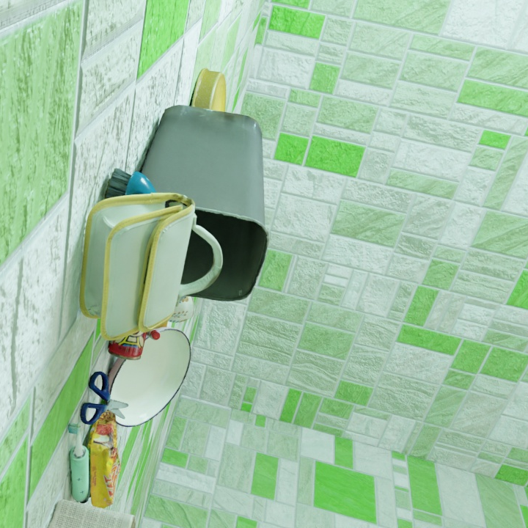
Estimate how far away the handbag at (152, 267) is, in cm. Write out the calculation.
Edges: (150, 192), (150, 330)
Actual size parallel to the image plane ≈ 15.7 cm
Apparent size = 330 - 192 = 138 px
Focal length ≈ 670 px
Distance from the camera = focal length · actual size / apparent size = 670 · 15.7 / 138 = 76.2 cm
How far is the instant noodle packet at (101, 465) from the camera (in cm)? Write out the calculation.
Edges: (101, 415), (107, 507)
Actual size parallel to the image plane ≈ 14.7 cm
Apparent size = √((107 - 101)² + (507 - 415)²) = 92 px
Distance from the camera = focal length · actual size / apparent size = 670 · 14.7 / 92 = 107.1 cm
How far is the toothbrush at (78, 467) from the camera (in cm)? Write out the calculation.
Edges: (77, 423), (81, 502)
Actual size parallel to the image plane ≈ 11.5 cm
Apparent size = √((81 - 77)² + (502 - 423)²) = 79 px
Distance from the camera = focal length · actual size / apparent size = 670 · 11.5 / 79 = 97.5 cm
